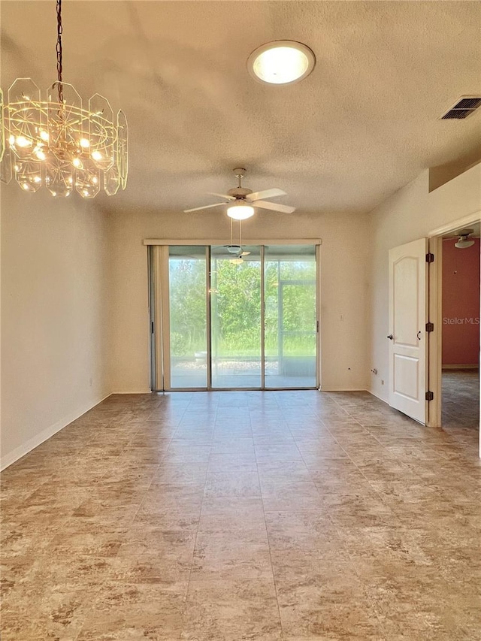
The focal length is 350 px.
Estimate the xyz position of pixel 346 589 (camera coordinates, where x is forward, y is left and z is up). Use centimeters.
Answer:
(162, -50, -126)

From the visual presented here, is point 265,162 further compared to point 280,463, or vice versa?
point 265,162

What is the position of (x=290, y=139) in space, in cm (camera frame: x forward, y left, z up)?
(312, -45, 163)

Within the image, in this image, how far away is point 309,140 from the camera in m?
3.15

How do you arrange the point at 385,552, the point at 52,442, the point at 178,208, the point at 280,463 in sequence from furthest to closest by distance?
the point at 178,208, the point at 52,442, the point at 280,463, the point at 385,552

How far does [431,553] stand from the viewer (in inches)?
73.3

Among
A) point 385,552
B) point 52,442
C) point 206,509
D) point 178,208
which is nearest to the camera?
point 385,552

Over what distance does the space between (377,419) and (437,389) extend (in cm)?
75

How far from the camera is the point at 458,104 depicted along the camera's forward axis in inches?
102

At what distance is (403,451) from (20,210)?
4.20m

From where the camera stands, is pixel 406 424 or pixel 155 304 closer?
pixel 406 424

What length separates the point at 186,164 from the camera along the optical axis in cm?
366

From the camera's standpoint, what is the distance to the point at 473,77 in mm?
2301

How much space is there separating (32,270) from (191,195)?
2223 mm

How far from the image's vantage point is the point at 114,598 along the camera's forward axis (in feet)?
5.20

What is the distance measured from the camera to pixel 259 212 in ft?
18.2

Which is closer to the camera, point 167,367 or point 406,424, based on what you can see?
point 406,424

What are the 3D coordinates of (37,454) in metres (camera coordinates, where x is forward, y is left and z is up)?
(3.23, 1.89, -1.25)

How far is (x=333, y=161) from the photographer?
3.63 meters

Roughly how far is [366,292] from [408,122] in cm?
314

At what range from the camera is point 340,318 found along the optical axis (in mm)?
5707

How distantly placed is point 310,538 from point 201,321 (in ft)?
13.5

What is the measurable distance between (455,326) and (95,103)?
8.33 metres
